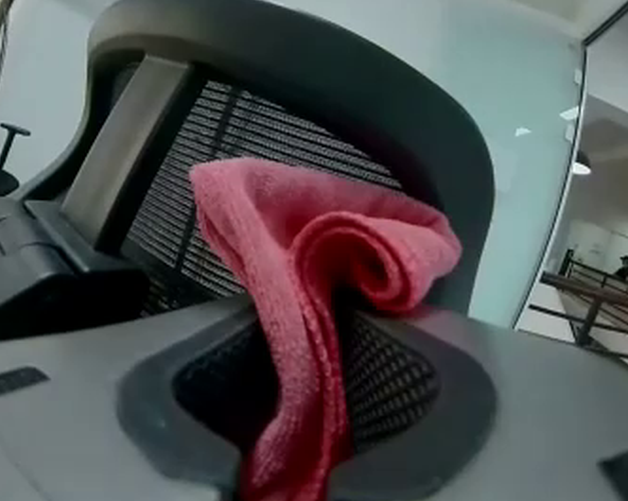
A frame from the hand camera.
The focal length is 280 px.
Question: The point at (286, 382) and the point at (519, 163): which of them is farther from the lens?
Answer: the point at (519, 163)

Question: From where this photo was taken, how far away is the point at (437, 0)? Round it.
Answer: 115 centimetres

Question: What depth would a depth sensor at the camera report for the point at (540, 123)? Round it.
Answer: 117 centimetres

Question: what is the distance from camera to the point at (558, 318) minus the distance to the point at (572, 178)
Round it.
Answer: 21 centimetres

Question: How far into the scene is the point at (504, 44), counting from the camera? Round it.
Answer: 111 centimetres

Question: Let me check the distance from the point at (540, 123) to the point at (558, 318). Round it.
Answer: 110 centimetres

